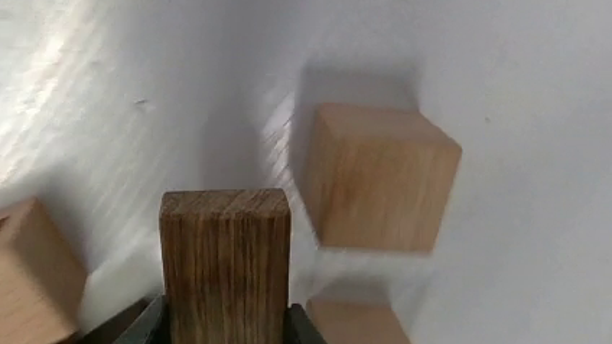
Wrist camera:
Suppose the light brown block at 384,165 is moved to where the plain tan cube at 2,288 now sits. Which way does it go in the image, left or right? left
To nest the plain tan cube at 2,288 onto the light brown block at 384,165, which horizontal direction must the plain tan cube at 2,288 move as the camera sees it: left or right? right
